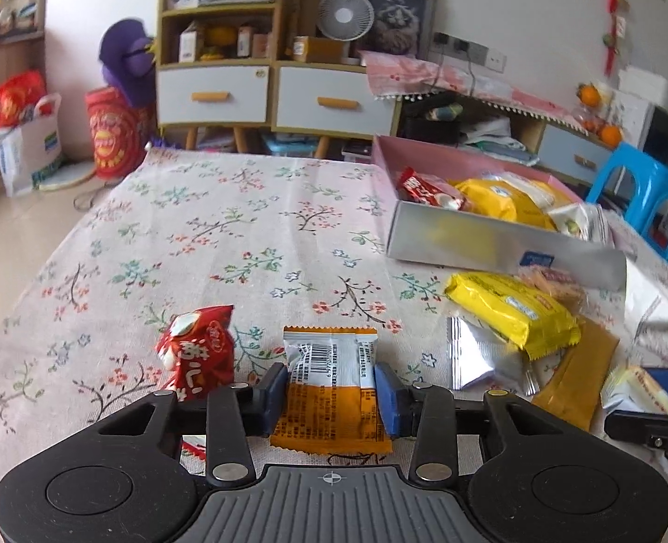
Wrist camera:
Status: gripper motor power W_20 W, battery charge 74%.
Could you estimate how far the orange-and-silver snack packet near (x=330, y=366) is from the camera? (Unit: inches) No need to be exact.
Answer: 6 inches.
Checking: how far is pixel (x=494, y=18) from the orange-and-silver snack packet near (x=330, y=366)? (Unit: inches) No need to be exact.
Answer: 58 inches.
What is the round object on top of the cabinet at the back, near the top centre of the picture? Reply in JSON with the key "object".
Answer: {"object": "fan"}
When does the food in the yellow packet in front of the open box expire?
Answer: I can't tell the expiry date from this photo.
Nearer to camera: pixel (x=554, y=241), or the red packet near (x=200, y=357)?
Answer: The red packet near (x=200, y=357).
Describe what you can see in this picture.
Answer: Black gripper jaws are at a small orange-and-white packet on a table with a floral cloth, with other packets and an open box nearby and cabinets in the background.
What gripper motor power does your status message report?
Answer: The reported gripper motor power is W_20 W.
